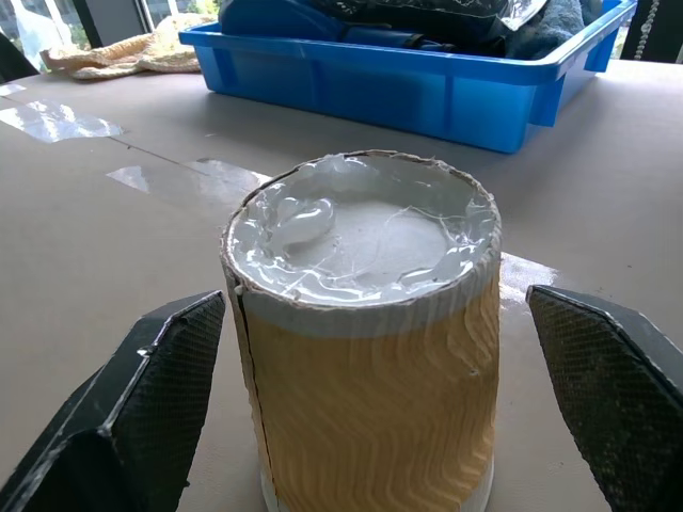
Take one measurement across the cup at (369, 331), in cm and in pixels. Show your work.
True size ≈ 5.0 cm
Edge pixels: (237, 331), (498, 331)
Size in the image = 498 - 237 = 261 px
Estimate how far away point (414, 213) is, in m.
0.091
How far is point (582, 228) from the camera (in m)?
0.199
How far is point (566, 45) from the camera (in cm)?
24.5
